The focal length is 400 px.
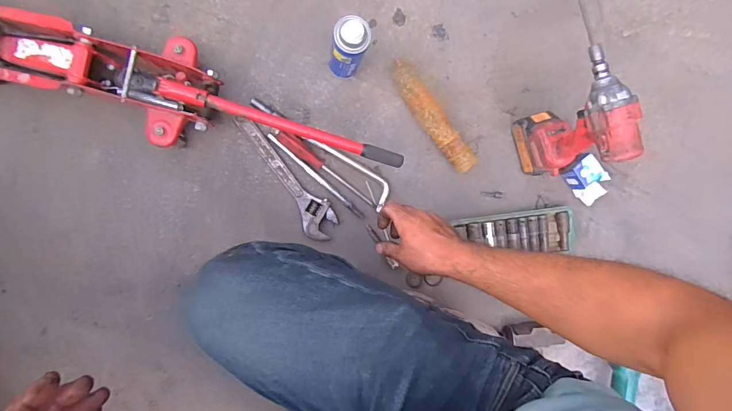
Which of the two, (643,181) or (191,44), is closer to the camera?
(191,44)

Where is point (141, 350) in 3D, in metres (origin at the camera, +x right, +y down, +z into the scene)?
(-0.409, 0.264, 0.732)

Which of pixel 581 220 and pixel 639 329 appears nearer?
pixel 639 329

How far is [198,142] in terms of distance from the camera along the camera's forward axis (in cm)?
73.8

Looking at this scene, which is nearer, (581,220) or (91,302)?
(91,302)

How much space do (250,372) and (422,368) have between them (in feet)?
0.572

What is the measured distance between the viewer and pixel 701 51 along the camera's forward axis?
87.5 centimetres

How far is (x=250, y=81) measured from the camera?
75.0 centimetres

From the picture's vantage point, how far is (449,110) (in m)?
0.806

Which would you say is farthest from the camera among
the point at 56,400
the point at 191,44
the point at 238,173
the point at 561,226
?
the point at 561,226

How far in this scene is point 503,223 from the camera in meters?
0.806

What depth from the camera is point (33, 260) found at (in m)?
0.698

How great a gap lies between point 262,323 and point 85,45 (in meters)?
0.528

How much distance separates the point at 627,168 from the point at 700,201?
187mm

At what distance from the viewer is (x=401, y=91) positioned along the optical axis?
0.765 m

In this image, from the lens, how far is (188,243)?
0.746 meters

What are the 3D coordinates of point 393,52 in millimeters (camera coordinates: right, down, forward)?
(54, -298, 784)

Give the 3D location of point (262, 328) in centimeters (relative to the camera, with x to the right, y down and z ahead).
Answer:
(-10.3, 12.3, 40.3)

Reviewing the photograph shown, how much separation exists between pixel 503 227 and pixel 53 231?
2.703 ft

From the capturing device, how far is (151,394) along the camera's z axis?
73.7 cm

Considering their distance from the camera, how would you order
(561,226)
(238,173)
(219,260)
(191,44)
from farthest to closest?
(561,226) > (238,173) > (191,44) > (219,260)

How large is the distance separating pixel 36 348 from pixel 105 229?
23.5 centimetres

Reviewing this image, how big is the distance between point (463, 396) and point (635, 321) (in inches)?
7.06
